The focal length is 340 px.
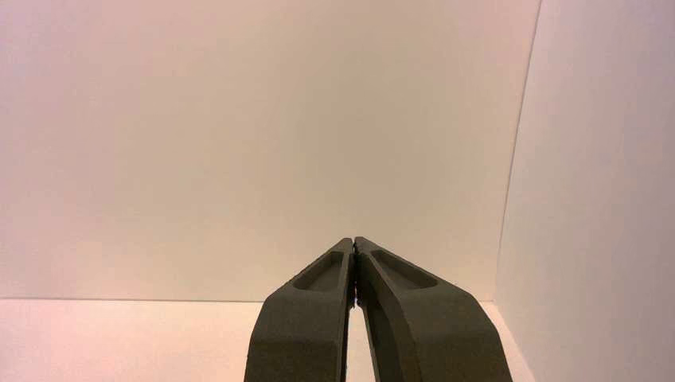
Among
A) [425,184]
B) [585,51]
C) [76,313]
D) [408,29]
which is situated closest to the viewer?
[585,51]

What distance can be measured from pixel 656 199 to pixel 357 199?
30.7 centimetres

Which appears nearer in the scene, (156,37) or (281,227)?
(156,37)

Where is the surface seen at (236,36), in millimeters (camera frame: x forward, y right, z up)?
(404, -118, 188)

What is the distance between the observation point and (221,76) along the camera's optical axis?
0.421m

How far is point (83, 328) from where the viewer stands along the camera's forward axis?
50.7 cm

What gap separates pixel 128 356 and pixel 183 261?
143 millimetres

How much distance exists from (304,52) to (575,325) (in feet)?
1.422

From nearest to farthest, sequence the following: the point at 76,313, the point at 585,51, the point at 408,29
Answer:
the point at 585,51 < the point at 408,29 < the point at 76,313

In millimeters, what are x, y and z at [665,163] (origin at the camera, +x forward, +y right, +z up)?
(264, 260, 23)

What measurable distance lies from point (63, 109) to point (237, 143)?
0.231 m

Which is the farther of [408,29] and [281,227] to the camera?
[281,227]

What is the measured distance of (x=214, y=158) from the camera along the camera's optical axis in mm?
458

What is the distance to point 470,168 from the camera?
460mm

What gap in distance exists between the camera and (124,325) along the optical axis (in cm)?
50.9

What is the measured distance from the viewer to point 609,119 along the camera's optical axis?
0.310 meters

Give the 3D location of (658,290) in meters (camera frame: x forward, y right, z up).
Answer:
(0.275, 0.264, -0.081)

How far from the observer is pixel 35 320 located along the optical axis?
520 mm

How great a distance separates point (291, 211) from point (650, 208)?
383 mm

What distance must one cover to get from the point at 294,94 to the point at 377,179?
158mm

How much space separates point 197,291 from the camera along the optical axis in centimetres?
53.9

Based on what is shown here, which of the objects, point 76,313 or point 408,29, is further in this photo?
point 76,313

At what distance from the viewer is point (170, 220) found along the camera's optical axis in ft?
1.619
